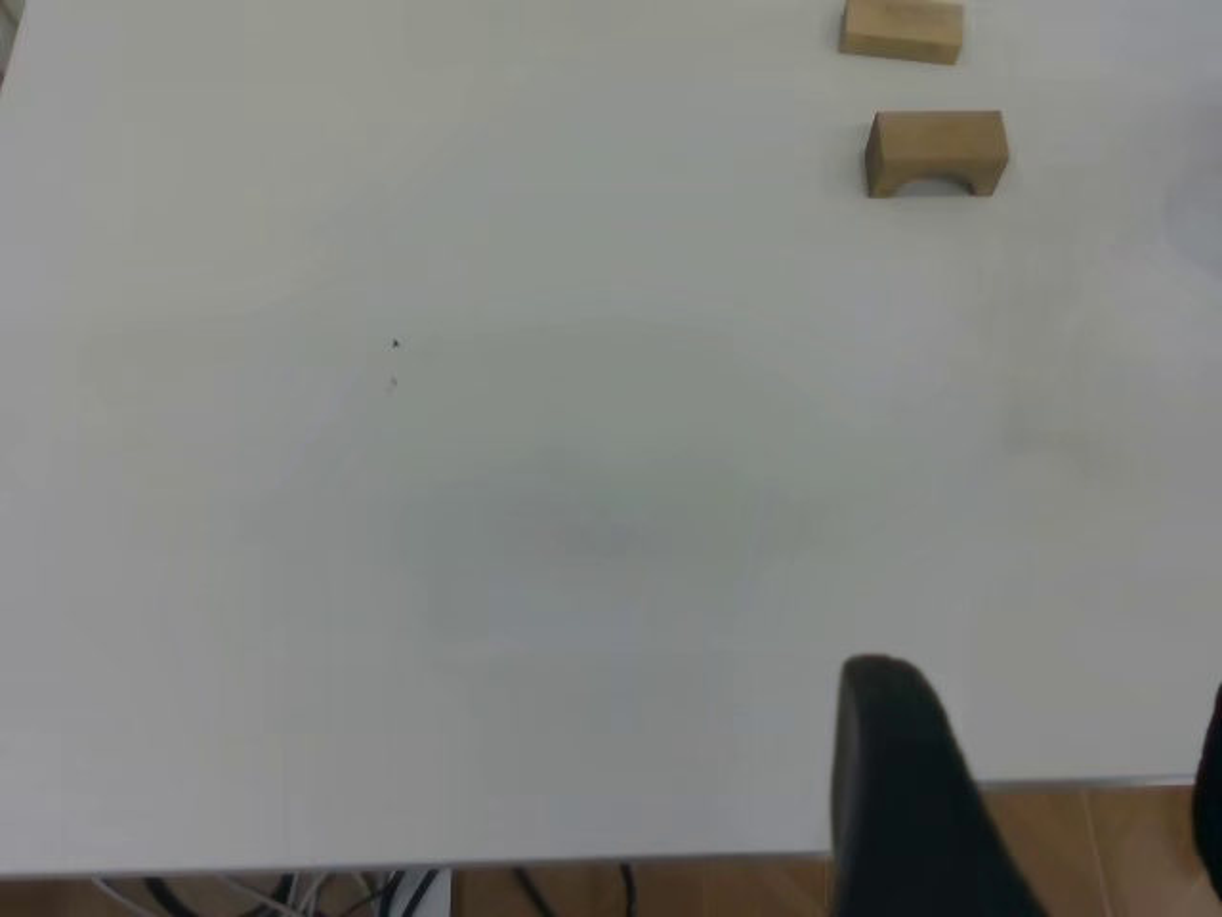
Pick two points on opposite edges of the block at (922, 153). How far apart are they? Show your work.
Physical size ≈ 6.4 cm
Edges: (865, 155), (1006, 152)
Size in pixels = √((1006 - 865)² + (155 - 152)²) = 141 px
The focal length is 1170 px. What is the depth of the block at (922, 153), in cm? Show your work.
Distance from the camera = focal length × physical size / size in pixels = 1170 × 6.4 / 141 = 53.1 cm
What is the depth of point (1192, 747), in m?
0.463
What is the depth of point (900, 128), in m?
0.550
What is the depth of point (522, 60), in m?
0.611
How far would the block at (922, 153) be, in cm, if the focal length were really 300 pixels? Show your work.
Distance from the camera = focal length × physical size / size in pixels = 300 × 6.4 / 141 = 13.6 cm
